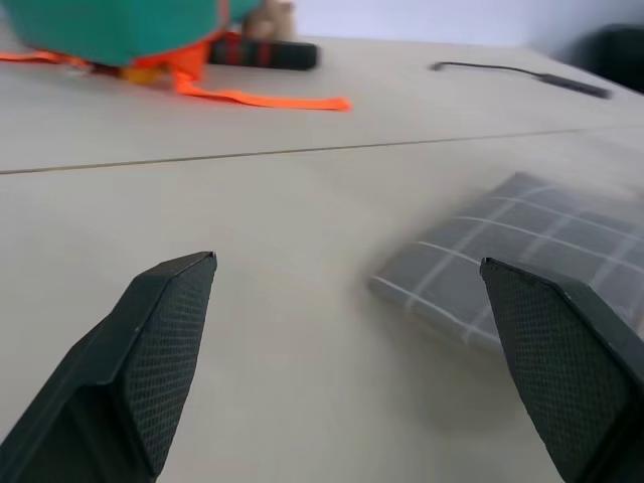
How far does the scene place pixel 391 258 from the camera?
0.852 feet

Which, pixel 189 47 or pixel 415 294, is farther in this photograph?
pixel 189 47

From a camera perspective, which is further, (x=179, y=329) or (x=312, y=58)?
(x=312, y=58)

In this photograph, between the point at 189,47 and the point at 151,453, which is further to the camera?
the point at 189,47

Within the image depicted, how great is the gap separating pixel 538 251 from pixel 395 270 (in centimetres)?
8.7

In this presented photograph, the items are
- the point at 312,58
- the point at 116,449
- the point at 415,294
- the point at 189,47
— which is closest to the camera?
the point at 116,449

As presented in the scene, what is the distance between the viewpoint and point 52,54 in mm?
403

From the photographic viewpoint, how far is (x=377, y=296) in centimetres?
23.1

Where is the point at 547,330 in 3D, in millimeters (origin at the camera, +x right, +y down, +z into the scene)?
(44, 17, 74)

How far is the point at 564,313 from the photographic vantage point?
2.76 inches

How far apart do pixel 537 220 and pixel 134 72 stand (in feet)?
1.289

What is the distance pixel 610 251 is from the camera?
23.4 cm

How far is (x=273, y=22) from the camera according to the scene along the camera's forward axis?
1.770ft

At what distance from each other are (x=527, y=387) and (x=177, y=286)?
0.074m

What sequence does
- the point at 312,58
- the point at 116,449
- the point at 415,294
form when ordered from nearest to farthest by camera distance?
1. the point at 116,449
2. the point at 415,294
3. the point at 312,58

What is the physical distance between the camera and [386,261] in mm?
255

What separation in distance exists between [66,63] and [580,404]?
1.658ft

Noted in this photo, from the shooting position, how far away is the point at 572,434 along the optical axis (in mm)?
67

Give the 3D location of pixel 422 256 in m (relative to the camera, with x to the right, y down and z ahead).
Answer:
(0.063, 0.007, 0.236)

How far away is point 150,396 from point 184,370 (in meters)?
0.015

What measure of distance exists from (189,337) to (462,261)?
0.186 m

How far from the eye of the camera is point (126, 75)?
413 mm

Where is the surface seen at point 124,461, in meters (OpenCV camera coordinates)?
(-0.030, 0.035, 0.062)
